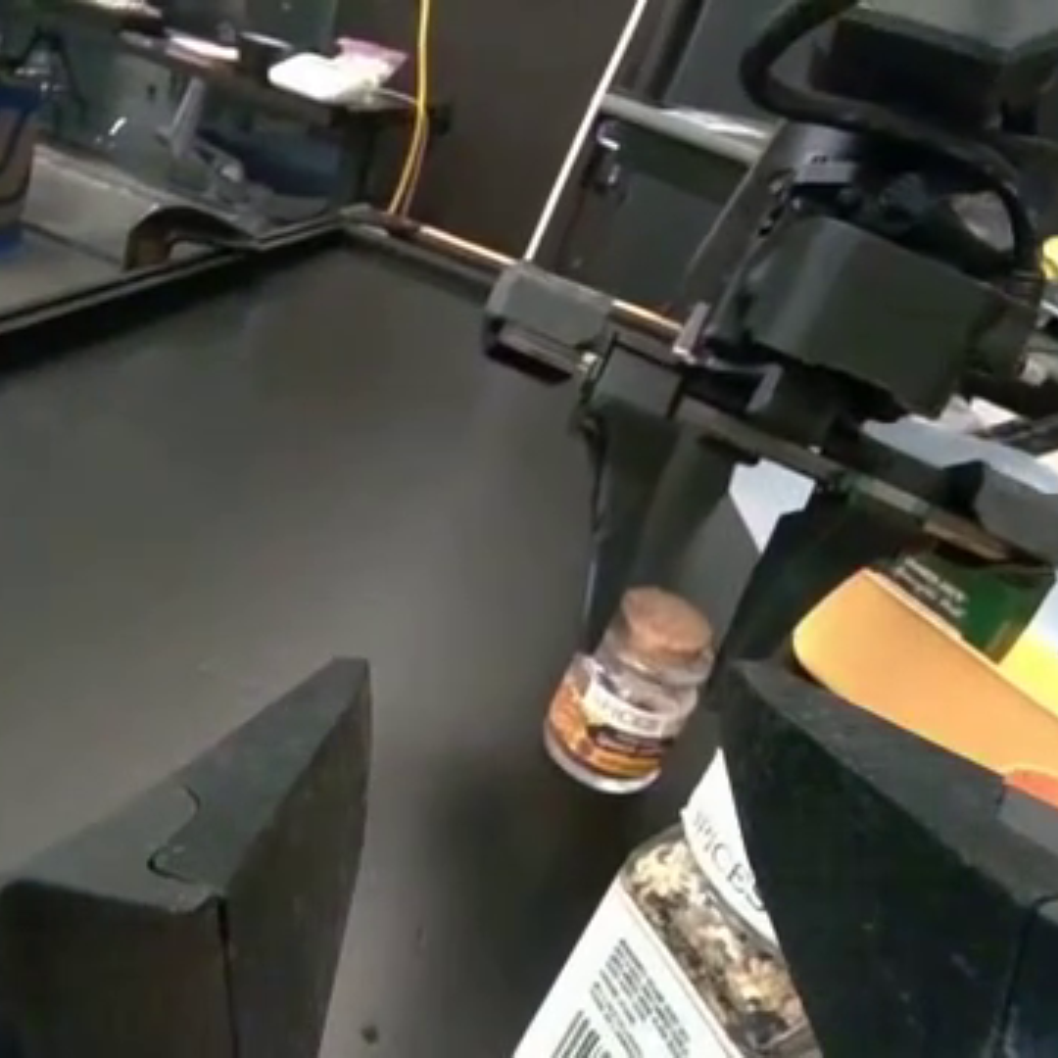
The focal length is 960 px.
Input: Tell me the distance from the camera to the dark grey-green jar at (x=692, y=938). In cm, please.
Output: roughly 16.7 centimetres
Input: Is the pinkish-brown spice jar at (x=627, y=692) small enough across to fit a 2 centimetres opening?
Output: no
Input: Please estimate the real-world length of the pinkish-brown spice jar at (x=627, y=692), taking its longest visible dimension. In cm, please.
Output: roughly 6.8 centimetres
